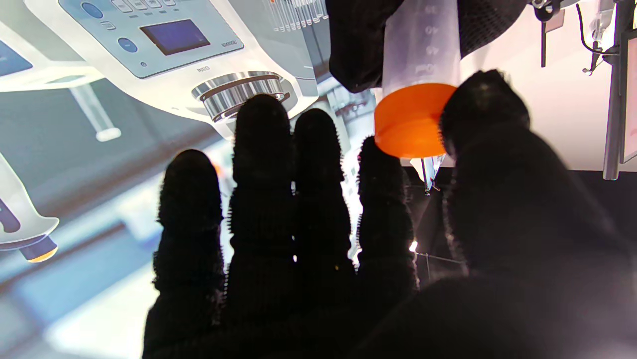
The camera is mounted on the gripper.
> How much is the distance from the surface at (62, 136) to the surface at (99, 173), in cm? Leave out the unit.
8
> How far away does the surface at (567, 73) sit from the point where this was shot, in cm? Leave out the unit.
270
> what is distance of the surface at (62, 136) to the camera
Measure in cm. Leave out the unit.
44
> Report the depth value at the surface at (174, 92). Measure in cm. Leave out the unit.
58
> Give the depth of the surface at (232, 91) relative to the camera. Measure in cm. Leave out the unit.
70
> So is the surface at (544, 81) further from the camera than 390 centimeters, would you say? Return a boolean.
False
